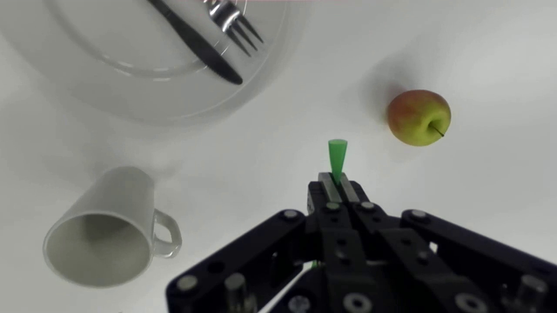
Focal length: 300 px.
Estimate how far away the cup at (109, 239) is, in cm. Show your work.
Actual span: about 9.5 cm
Opposite edges: (84, 194), (131, 279)
Apparent span = sqrt((131 - 84)^2 + (279 - 194)^2) = 97 px
Depth = focal length * actual span / apparent span = 300 * 9.5 / 97 = 29.4 cm
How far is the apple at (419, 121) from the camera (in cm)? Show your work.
Actual span: about 6.5 cm
Opposite edges: (419, 90), (419, 145)
Apparent span = 145 - 90 = 55 px
Depth = focal length * actual span / apparent span = 300 * 6.5 / 55 = 35.5 cm
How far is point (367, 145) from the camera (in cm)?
41.3
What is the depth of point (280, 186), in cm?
41.1
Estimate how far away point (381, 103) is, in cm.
38.8
